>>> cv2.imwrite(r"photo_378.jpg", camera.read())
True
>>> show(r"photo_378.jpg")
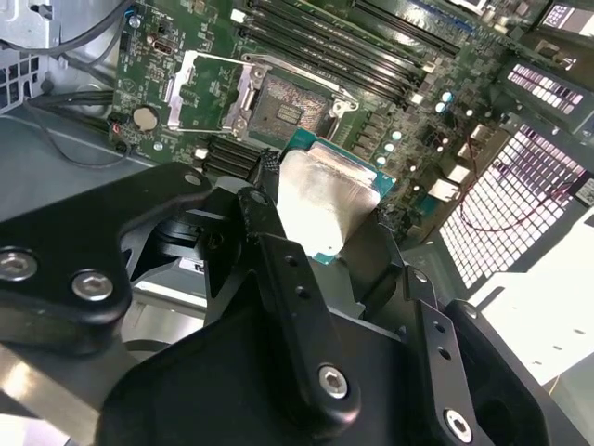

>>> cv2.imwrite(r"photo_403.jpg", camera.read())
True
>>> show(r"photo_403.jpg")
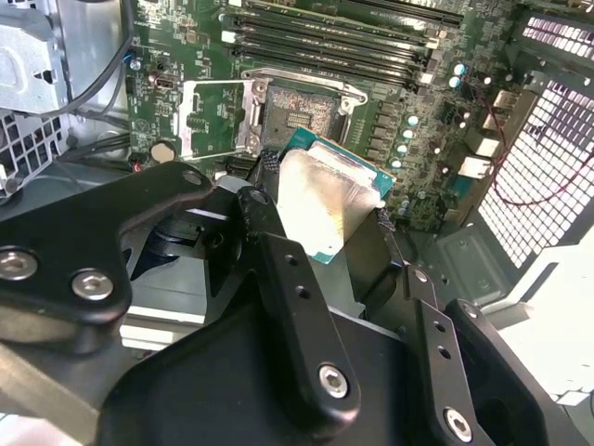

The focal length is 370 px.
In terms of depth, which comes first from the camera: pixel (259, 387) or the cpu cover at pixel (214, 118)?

pixel (259, 387)

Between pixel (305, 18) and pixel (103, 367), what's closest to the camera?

pixel (103, 367)

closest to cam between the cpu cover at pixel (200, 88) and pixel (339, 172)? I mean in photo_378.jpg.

pixel (339, 172)

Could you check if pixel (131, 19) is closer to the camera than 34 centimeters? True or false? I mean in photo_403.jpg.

true

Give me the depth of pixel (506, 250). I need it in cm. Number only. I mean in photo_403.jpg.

27.0

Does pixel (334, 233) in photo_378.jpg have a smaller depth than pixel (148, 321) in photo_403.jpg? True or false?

true

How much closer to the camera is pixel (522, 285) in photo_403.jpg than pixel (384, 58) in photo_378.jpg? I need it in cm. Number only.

4.8

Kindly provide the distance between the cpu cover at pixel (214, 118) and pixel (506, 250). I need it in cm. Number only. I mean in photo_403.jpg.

25.2

